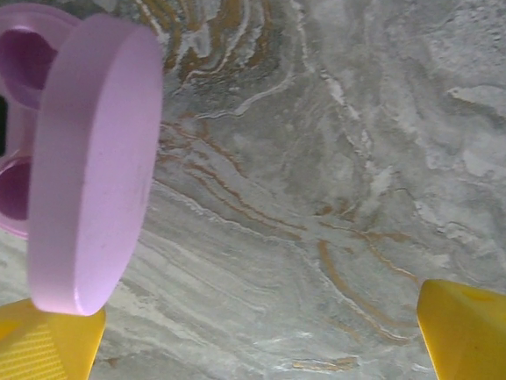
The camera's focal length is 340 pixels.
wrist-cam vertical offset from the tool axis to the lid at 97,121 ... Up 0.056 m.
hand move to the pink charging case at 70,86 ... Left 0.029 m / up 0.061 m / back 0.017 m.
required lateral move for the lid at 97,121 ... Left.
